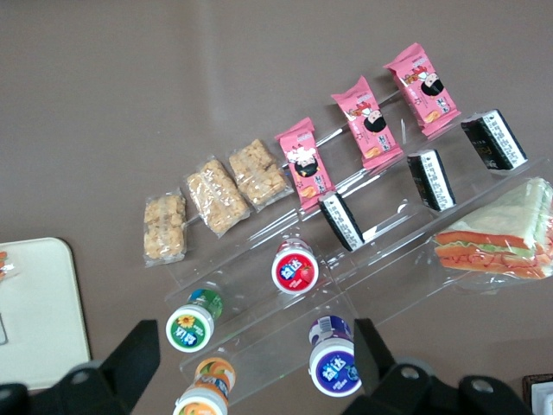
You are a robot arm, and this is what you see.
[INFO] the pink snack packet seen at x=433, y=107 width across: 5.3 cm
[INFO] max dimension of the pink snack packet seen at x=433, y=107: 12.3 cm
